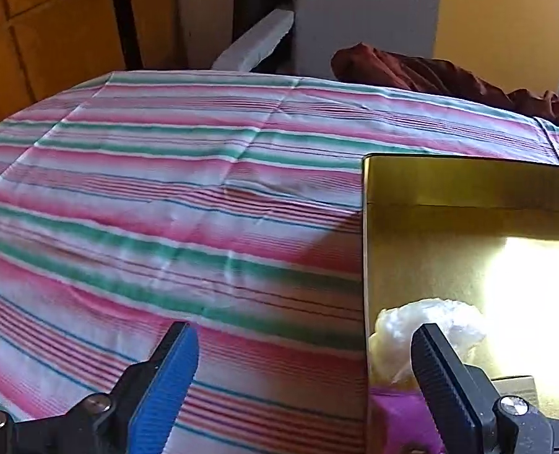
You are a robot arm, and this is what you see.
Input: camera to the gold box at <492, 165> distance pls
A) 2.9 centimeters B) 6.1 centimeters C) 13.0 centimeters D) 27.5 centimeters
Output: D)
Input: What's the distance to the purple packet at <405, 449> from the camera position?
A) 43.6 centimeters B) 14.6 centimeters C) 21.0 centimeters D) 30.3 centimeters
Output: B)
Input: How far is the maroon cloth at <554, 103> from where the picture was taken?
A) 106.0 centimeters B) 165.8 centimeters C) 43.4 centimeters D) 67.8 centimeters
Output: C)
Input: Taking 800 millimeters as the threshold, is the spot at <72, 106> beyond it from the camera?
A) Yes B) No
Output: B)
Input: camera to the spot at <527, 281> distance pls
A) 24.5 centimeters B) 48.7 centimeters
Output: A)
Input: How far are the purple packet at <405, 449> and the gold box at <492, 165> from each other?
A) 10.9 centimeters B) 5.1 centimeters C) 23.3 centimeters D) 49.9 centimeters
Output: C)
